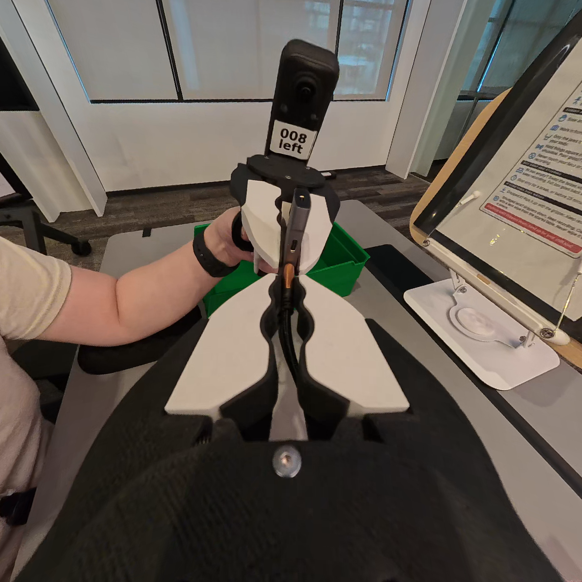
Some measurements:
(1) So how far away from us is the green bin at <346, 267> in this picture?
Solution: The green bin at <346, 267> sits about 42.4 centimetres away.
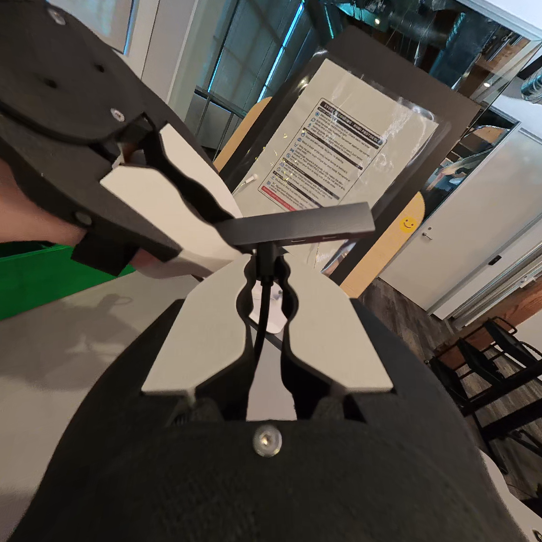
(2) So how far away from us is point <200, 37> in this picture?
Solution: Point <200, 37> sits about 272.9 centimetres away.
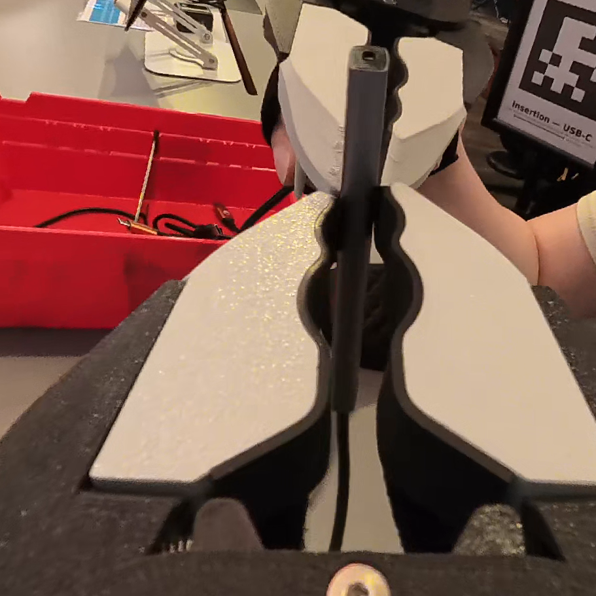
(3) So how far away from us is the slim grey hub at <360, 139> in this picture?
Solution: The slim grey hub at <360, 139> sits about 11.4 centimetres away.
